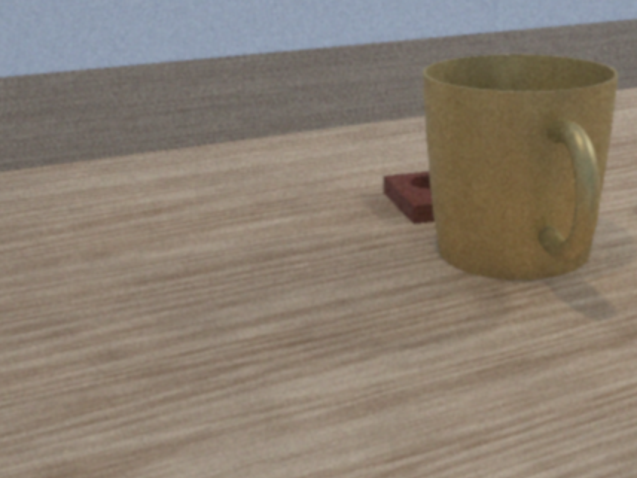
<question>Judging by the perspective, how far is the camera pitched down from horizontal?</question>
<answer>21 degrees.</answer>
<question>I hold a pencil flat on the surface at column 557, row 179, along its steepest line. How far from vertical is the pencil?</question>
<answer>5 degrees.</answer>
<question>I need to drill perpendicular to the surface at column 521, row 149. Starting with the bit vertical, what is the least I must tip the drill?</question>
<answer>86 degrees.</answer>
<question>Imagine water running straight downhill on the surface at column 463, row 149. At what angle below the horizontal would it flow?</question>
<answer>86 degrees.</answer>
